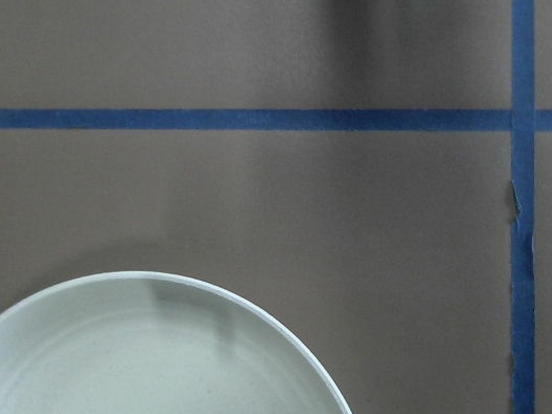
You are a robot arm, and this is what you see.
- Under 390 mm from the camera, pixel (x=393, y=205)?
- Yes
- Measure the straight-line distance from pixel (x=92, y=337) to pixel (x=241, y=164).
- 106 mm
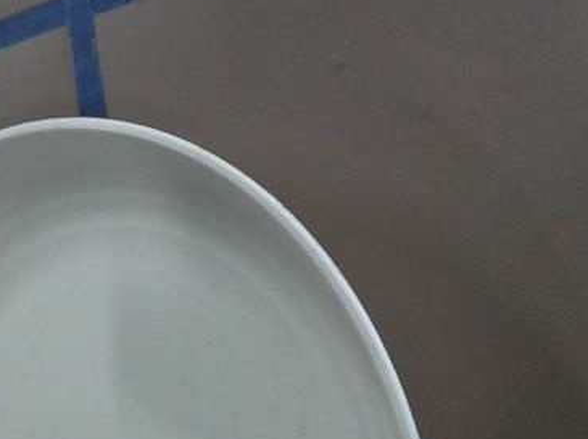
- Under 300 mm from the camera, pixel (x=364, y=362)?
- Yes
- Measure the straight-line distance from pixel (x=364, y=362) to pixel (x=525, y=243).
- 47 mm
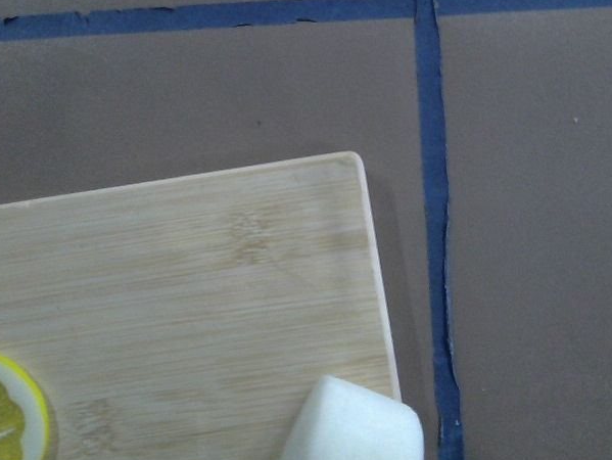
- Under 200 mm from the camera, pixel (x=291, y=383)?
- Yes
- Measure the straight-line distance from pixel (x=156, y=26) to pixel (x=273, y=129).
- 61 mm
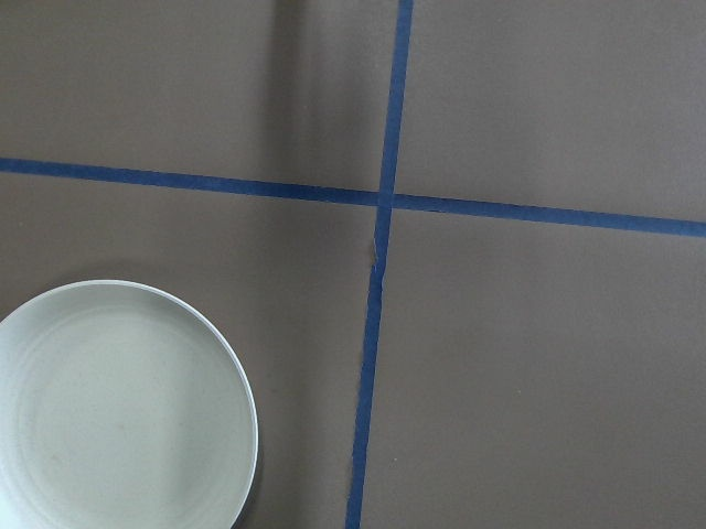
- Under 100 mm from the camera, pixel (x=521, y=346)?
- No
- Measure the straight-line distance from pixel (x=521, y=346) to pixel (x=255, y=187).
- 214 mm
